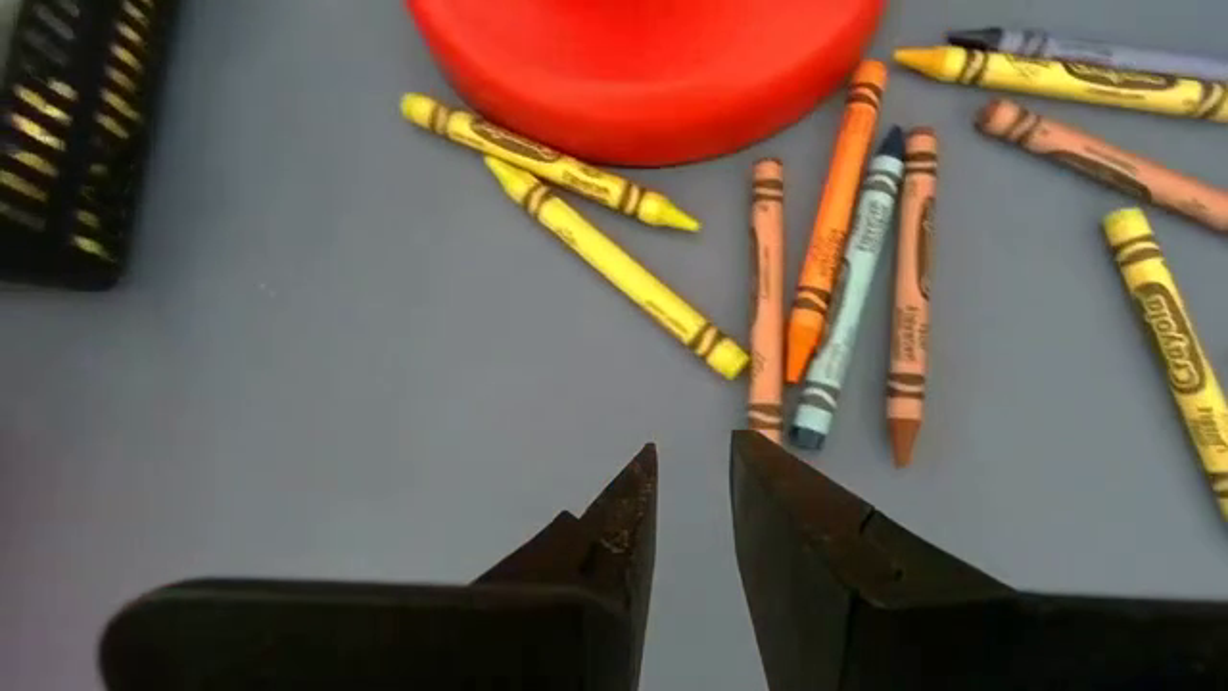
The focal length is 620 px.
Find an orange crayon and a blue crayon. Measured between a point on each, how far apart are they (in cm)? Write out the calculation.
Orange crayon: at (833, 219), depth ≈ 16.3 cm
Blue crayon: at (879, 185), depth ≈ 16.5 cm
Offset in the image plane ≈ 1.6 cm
Depth offset = 16.5 − 16.3 = 0.2 cm
Straight-line distance = √(offset in the image plane² + depth offset²) = √(1.6² + 0.2²) = 1.6 cm
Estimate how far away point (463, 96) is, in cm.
17.9
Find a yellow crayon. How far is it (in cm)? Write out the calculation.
Pixel: (649, 294)
Opposite edges: (486, 158), (742, 370)
Size in pixels = √((742 − 486)² + (370 − 158)²) = 332 px
Physical size ≈ 9.2 cm
Depth = focal length × physical size ÷ size in pixels = 620 × 9.2 ÷ 332 = 17.2 cm
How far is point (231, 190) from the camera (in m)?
0.183
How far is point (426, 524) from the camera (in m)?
0.163
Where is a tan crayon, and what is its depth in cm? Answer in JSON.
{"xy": [1136, 175], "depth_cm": 16.1}
